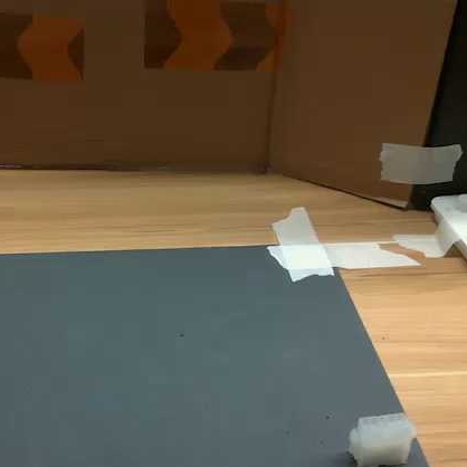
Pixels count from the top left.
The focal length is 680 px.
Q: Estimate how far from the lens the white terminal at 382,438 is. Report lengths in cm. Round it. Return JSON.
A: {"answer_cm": 32}
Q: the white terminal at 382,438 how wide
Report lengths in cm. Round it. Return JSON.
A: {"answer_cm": 3}
